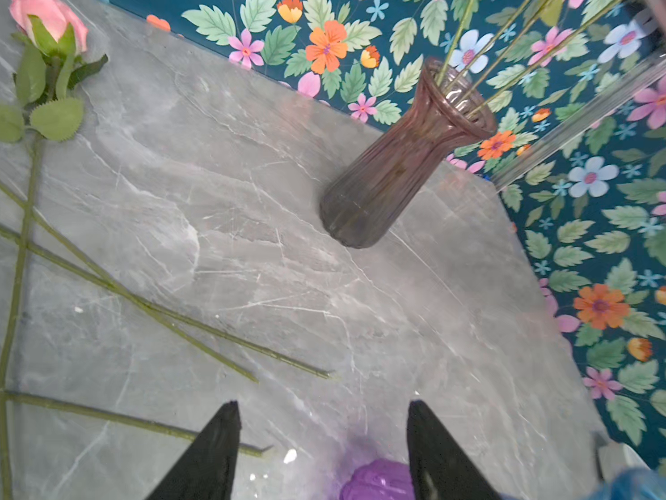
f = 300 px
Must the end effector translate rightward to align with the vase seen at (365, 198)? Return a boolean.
True
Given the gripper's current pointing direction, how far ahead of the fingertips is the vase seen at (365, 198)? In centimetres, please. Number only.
29.5
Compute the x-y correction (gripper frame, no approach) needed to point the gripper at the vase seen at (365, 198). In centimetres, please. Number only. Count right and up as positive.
4.5, -3.0
